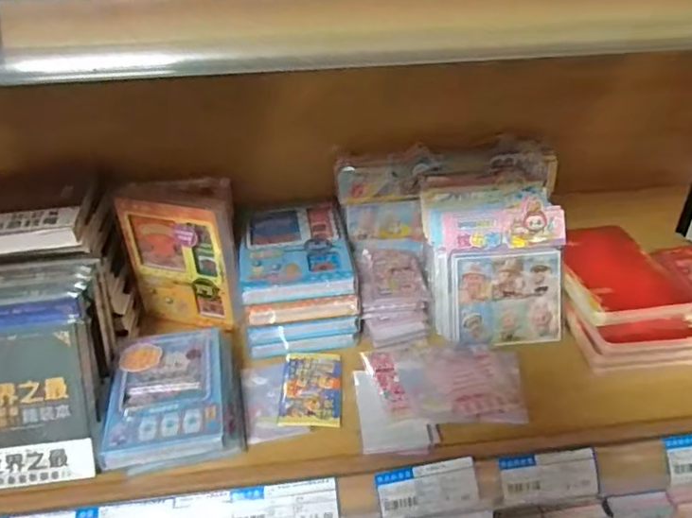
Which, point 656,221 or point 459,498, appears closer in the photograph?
point 459,498

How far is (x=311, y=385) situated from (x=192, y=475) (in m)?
0.126

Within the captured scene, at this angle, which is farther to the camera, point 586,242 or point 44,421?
point 586,242

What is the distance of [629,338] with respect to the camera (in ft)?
1.637

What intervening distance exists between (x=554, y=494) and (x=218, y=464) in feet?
0.881

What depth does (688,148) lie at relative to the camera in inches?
25.78

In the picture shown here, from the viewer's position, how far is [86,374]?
44.1 cm

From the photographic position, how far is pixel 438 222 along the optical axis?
552 mm

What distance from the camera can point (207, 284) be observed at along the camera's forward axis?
0.559m

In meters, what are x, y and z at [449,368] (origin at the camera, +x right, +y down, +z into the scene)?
(0.094, 0.100, 0.517)

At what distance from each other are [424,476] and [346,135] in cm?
35.2

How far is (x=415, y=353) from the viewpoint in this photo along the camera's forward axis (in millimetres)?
532

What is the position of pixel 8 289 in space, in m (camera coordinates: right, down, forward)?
(-0.282, 0.026, 0.472)

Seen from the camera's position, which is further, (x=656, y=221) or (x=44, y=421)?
(x=656, y=221)

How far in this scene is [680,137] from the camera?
2.123 ft

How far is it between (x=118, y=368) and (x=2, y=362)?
0.293 feet

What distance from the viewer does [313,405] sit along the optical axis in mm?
497

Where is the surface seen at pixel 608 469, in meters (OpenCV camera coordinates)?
(0.320, 0.257, 0.693)

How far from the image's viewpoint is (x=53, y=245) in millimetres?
465

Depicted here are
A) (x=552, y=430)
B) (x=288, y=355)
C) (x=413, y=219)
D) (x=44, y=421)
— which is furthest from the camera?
(x=413, y=219)

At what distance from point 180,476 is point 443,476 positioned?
20.8 centimetres

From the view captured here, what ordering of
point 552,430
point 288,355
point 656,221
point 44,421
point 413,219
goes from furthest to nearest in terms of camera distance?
1. point 656,221
2. point 413,219
3. point 288,355
4. point 552,430
5. point 44,421

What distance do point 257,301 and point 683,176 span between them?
52.4 cm
